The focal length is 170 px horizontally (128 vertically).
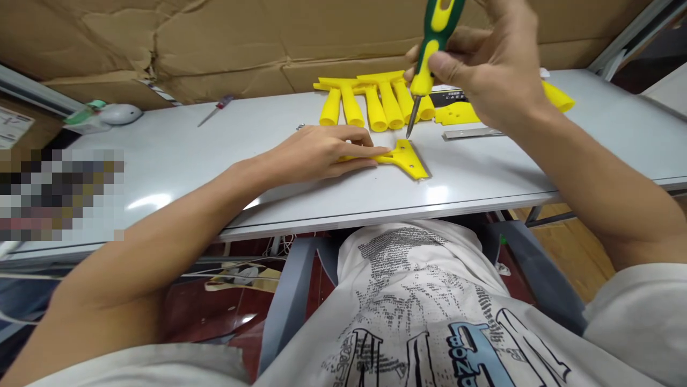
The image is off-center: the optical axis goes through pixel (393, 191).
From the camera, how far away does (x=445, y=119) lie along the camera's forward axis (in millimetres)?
291

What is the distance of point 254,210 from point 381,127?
0.25 metres

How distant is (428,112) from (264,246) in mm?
1238

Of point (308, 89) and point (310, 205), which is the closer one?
point (310, 205)

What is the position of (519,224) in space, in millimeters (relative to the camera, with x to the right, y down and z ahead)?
(298, 103, 406)

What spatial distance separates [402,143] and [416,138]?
31mm

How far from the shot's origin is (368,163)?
23.4cm

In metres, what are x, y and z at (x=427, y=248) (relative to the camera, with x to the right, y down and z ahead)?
(0.069, 0.152, 0.351)

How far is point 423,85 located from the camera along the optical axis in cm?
17.6

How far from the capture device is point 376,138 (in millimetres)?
292

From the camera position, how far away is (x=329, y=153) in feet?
0.59

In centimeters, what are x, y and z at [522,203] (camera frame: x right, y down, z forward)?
(16.9, 2.0, 22.4)

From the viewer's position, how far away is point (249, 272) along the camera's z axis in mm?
780

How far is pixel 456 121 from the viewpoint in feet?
0.95

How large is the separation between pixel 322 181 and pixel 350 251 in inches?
10.48

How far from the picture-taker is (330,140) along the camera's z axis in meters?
0.18

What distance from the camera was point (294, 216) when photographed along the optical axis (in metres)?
0.23

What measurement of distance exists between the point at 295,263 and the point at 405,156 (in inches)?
14.70

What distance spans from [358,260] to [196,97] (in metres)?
0.59
